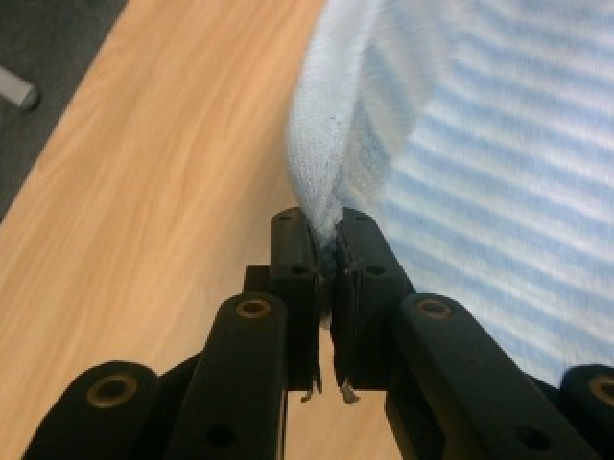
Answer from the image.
The surface at (x=551, y=213) — depth? Use a full sentence.
In camera coordinates, the surface at (x=551, y=213) has a depth of 234 mm.

I need to know which of the surface at (x=265, y=133) and the surface at (x=453, y=244) is farther from the camera. Use a full sentence.
Of the surface at (x=265, y=133) and the surface at (x=453, y=244), the one sitting further away is the surface at (x=265, y=133).

Given the surface at (x=106, y=292) and the surface at (x=551, y=334), return the one closer to the camera. Use a full sentence.
The surface at (x=106, y=292) and the surface at (x=551, y=334) differ in depth, and the closer of them is the surface at (x=551, y=334).

What's the depth of the surface at (x=215, y=46) in this frame? Use a full sentence.
From the viewpoint of this photo, the surface at (x=215, y=46) is 301 mm away.

If I'm looking through this camera, how far away is the surface at (x=258, y=142)? Use a full sentence.
The surface at (x=258, y=142) sits 281 mm from the camera.

